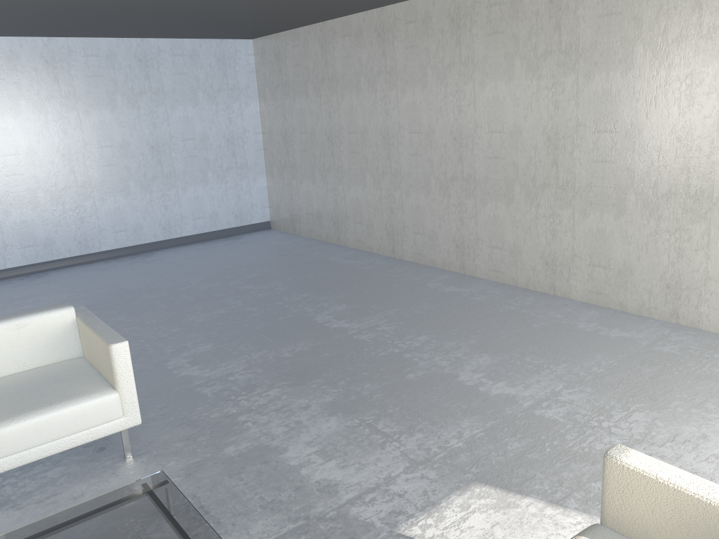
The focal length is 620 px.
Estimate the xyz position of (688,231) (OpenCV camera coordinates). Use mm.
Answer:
(2185, -254, 4135)

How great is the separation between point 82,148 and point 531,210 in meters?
5.01

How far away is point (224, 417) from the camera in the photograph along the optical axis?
3396 mm

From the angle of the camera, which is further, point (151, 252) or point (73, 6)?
point (151, 252)

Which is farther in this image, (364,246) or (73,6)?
(364,246)

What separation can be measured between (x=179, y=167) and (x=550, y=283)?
485cm

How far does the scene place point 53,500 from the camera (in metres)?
2.75

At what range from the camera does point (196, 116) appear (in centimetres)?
778

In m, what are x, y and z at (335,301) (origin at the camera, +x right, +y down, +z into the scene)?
(-0.20, 0.27, 5.29)

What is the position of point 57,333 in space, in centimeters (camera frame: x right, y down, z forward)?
(-160, 34, 330)

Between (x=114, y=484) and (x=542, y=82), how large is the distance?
157 inches

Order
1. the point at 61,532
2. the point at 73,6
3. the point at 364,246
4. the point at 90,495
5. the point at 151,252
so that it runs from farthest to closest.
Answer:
the point at 151,252 → the point at 364,246 → the point at 73,6 → the point at 90,495 → the point at 61,532

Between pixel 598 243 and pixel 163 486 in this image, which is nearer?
pixel 163 486

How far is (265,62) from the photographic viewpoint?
26.0ft

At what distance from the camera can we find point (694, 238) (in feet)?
13.5

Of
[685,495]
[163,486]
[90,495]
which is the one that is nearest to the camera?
[685,495]

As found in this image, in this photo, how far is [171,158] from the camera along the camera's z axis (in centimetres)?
768

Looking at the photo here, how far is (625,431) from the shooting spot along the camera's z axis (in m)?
3.01

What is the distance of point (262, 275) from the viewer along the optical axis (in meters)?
6.27

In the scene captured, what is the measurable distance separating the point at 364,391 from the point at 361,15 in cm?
423

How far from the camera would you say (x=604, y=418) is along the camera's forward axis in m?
3.14

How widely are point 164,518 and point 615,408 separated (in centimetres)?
227

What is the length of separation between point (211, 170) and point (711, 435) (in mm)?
6546
